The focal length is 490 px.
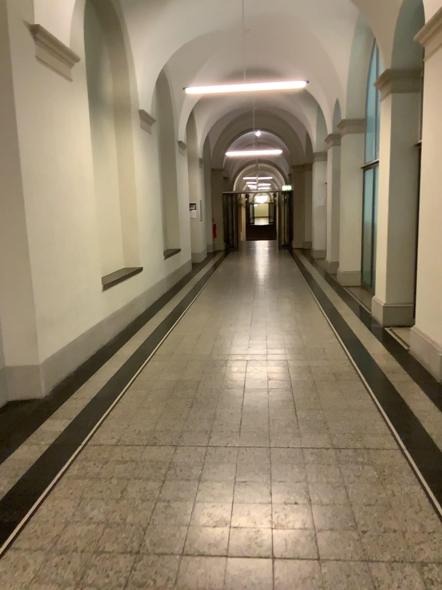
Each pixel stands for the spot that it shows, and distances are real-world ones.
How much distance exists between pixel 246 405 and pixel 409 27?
3704 mm

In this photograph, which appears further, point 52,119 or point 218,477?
point 52,119

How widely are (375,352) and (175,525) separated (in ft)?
10.4

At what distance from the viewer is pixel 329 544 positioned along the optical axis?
2.20m

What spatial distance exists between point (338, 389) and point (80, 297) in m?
2.62

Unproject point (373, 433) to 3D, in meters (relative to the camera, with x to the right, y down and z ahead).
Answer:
(1.02, 0.97, 3.25)

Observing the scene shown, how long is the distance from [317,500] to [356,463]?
47cm

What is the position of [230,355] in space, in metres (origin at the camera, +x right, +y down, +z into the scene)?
(0.10, 0.68, 4.99)

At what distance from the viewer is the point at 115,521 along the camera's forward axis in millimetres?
2398

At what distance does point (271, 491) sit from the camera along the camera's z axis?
2619mm

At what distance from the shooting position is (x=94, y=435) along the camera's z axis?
3336 millimetres

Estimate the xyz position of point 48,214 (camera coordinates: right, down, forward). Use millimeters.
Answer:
(-1532, -661, 4328)

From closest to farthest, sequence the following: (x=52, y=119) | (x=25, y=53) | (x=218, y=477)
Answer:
(x=218, y=477) < (x=25, y=53) < (x=52, y=119)

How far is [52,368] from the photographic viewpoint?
14.3 feet

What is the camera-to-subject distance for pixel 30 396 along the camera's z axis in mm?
4117

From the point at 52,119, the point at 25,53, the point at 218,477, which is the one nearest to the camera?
the point at 218,477

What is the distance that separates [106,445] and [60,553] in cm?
103

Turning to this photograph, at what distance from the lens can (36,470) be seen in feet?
9.49

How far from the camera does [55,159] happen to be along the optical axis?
445 centimetres

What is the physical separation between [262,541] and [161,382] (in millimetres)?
2226

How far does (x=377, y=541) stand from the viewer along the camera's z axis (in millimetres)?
2209
